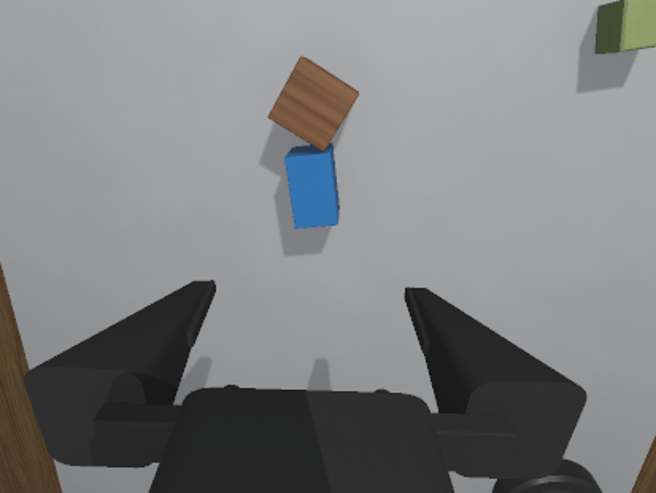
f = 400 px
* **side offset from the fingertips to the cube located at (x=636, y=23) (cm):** 17.0 right
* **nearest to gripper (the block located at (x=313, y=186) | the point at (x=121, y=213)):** block located at (x=313, y=186)
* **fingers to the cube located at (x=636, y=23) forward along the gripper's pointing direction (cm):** 10.0
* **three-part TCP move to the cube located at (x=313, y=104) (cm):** 0.0 right, 5.8 up, 9.7 forward
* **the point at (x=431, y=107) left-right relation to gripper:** right
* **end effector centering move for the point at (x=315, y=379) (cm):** 0.1 right, 17.2 down
